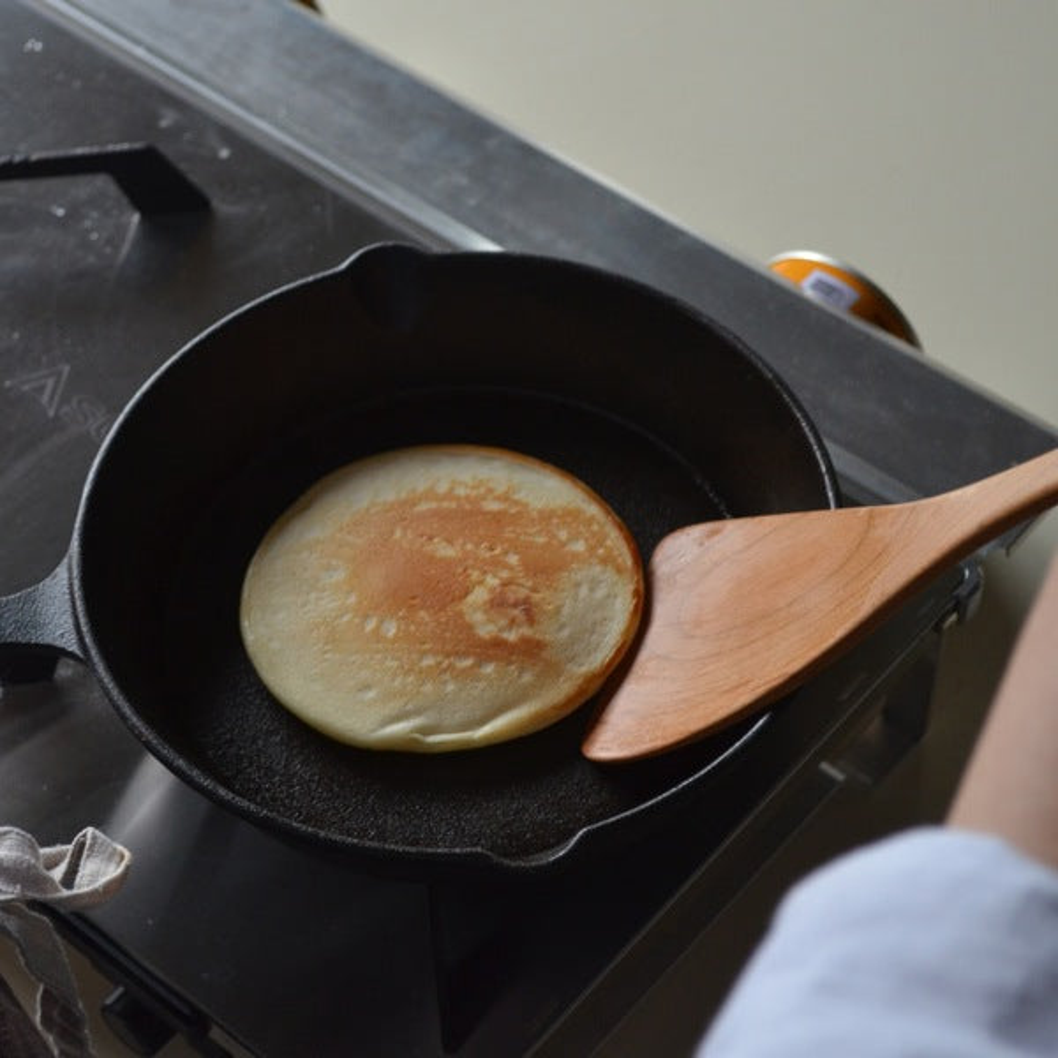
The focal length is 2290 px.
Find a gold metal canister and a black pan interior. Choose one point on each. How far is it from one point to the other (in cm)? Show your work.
Gold metal canister: at (843, 291), depth ≈ 81.3 cm
Black pan interior: at (392, 409), depth ≈ 76.6 cm
Difference in the image plane ≈ 16.3 cm
Depth difference = 81.3 - 76.6 = 4.7 cm
Total distance = sqrt(difference in the image plane^2 + depth difference^2) = sqrt(16.3^2 + 4.7^2) = 17.0 cm
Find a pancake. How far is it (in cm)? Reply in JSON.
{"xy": [441, 600], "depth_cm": 70.0}
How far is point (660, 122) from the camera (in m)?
0.98
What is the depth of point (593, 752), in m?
0.67
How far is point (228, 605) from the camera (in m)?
0.72
